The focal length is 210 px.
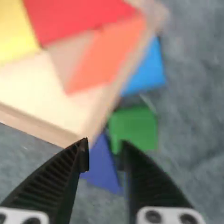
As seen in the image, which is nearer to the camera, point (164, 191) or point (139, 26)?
point (164, 191)

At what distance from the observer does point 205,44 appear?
154 millimetres

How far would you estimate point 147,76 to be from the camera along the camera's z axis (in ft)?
0.491

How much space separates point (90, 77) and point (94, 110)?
25 millimetres

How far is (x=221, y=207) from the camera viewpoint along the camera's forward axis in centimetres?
20.3

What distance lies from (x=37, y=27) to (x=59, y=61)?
0.024 metres

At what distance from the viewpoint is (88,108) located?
0.511 feet

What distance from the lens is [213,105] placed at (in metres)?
0.170

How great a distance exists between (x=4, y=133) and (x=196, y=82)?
152 millimetres

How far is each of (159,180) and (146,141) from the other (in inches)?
2.84

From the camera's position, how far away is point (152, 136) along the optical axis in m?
0.166

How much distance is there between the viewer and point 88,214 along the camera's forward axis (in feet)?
0.636

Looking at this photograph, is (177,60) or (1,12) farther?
(177,60)

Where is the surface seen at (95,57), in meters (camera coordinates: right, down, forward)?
(-0.011, -0.036, 0.141)

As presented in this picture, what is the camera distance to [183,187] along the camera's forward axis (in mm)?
193

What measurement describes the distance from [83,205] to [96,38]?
143mm

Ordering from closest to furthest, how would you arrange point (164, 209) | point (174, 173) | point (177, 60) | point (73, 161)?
1. point (164, 209)
2. point (73, 161)
3. point (177, 60)
4. point (174, 173)

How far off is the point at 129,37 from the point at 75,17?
0.036m

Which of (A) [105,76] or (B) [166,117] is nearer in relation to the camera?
(A) [105,76]

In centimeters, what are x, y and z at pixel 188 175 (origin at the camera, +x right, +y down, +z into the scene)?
(6.6, 5.5, 18.9)

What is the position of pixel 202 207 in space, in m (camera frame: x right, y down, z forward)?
(0.083, 0.088, 0.202)

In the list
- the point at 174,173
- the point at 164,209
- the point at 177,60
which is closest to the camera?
the point at 164,209

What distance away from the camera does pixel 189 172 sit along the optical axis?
18.8cm
